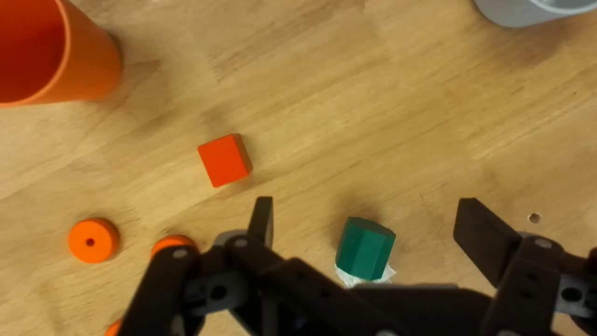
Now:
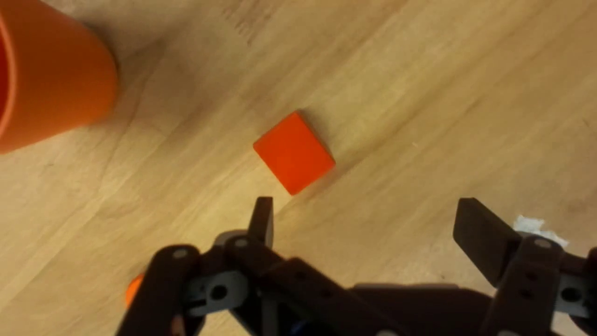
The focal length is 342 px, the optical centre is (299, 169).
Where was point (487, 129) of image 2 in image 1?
[358, 183]
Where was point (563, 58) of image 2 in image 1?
[413, 151]
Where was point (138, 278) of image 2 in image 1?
[84, 221]
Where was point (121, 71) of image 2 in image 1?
[123, 71]
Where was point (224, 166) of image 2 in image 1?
[175, 157]
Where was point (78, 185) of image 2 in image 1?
[61, 140]
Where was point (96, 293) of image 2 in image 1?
[45, 226]
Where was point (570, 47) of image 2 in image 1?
[418, 146]
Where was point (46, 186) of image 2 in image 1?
[36, 134]
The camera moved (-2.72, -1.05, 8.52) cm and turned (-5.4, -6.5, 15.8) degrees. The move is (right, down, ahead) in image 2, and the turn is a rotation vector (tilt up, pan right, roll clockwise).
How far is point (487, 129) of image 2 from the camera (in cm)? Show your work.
Match in image 1: (358, 183)
Lens distortion: small
With the camera's turn undone = (358, 183) rotated by (5.4, 6.5, -15.8) degrees = (396, 129)
Parallax in x = 396 - 487 = -91 px
Pixels from centre = 396 - 299 = 97 px
Depth = (focal length * move right - pixels from centre * move ahead) / parallax = (342 * (-2.72) - 97 * 8.52) / (-91) = (-930.24 - 826.44) / (-91) = -1756.68 / (-91) = 19.3 cm
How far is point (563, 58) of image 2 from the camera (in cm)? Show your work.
Match in image 1: (413, 151)
Lens distortion: small
With the camera's turn undone = (413, 151) rotated by (5.4, 6.5, -15.8) degrees = (445, 79)
Parallax in x = 445 - 563 = -118 px
Pixels from centre = 445 - 299 = 146 px
Depth = (focal length * move right - pixels from centre * move ahead) / parallax = (342 * (-2.72) - 146 * 8.52) / (-118) = (-930.24 - 1243.92) / (-118) = -2174.16 / (-118) = 18.4 cm
